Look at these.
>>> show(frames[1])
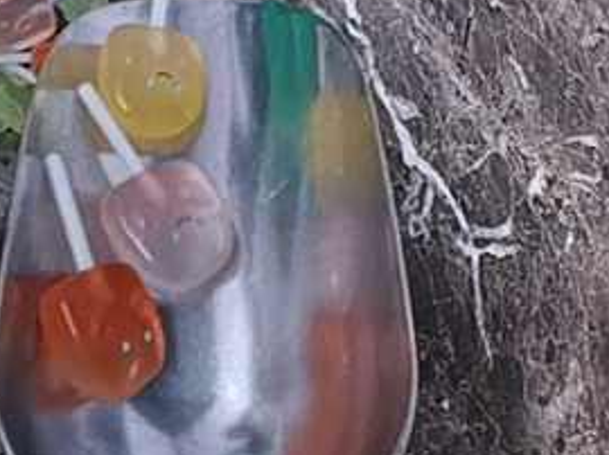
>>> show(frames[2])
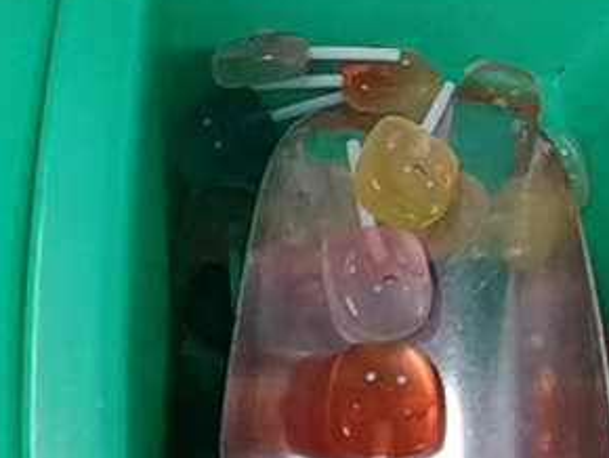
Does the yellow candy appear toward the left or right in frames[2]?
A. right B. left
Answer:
A
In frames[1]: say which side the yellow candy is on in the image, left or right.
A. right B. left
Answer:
B
